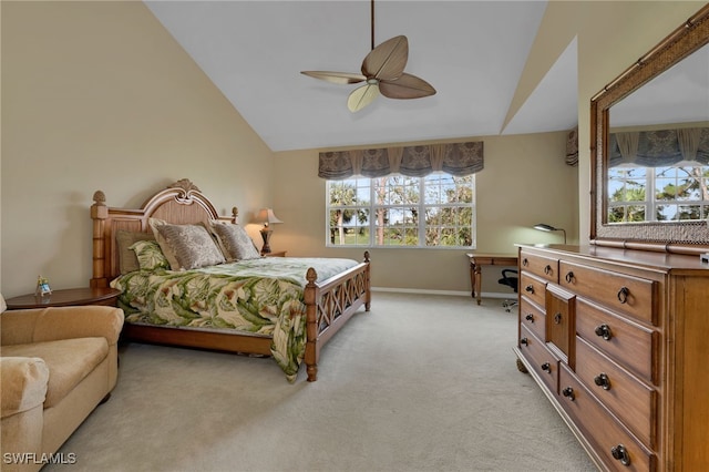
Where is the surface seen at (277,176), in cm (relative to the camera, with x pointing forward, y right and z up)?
(579, -150, 115)

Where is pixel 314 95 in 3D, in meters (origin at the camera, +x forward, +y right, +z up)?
(4.37, -0.59, 2.06)

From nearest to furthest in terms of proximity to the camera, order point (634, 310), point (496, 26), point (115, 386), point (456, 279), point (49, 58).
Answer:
1. point (634, 310)
2. point (115, 386)
3. point (49, 58)
4. point (496, 26)
5. point (456, 279)

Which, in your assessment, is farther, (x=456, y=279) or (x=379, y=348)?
(x=456, y=279)

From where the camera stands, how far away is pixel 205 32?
3574 millimetres

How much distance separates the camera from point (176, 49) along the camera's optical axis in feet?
12.1

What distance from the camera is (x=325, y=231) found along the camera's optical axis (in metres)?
5.57

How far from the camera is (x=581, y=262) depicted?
4.66ft

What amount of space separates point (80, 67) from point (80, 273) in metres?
1.87

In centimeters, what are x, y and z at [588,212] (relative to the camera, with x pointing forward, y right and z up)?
(222, 175, 18)

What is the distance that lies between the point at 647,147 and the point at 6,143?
426cm

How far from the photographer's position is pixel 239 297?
7.64 ft

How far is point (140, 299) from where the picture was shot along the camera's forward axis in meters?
2.62

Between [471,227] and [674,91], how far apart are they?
357 centimetres

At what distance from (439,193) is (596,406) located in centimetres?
416

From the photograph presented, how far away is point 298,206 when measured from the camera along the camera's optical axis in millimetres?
5703

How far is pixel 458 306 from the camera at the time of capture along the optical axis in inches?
167

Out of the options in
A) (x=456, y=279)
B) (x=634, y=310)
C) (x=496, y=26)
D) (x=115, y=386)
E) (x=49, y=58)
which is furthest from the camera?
(x=456, y=279)

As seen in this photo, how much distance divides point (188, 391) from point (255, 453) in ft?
2.75

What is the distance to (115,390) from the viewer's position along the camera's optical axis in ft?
6.63

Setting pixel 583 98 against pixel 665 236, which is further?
pixel 583 98

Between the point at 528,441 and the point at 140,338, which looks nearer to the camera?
the point at 528,441

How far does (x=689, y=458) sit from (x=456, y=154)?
4.45m
